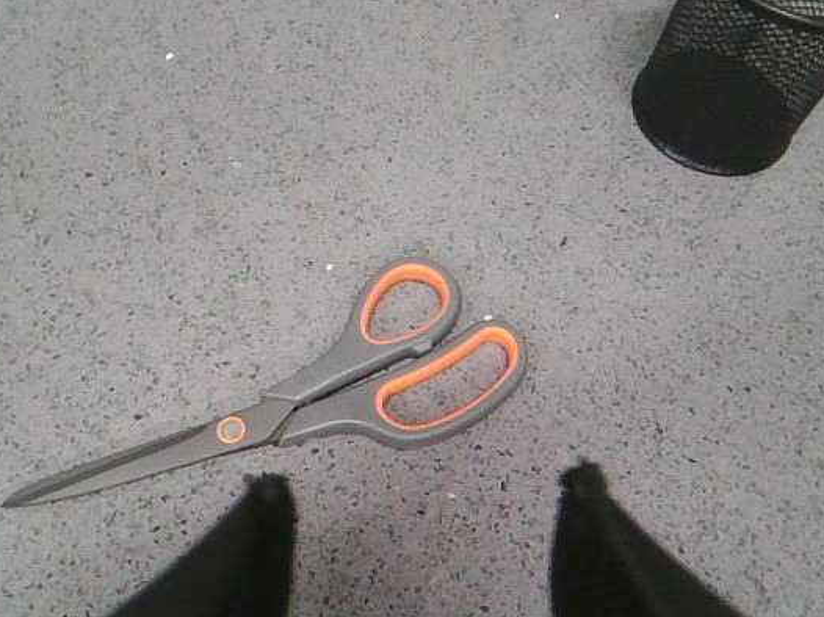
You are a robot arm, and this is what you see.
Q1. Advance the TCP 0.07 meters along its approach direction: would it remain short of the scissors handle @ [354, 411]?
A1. yep

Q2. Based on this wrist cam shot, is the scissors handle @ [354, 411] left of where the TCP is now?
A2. yep

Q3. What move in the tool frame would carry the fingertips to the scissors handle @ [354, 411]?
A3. left 0.026 meters; down 0.068 meters; forward 0.169 meters

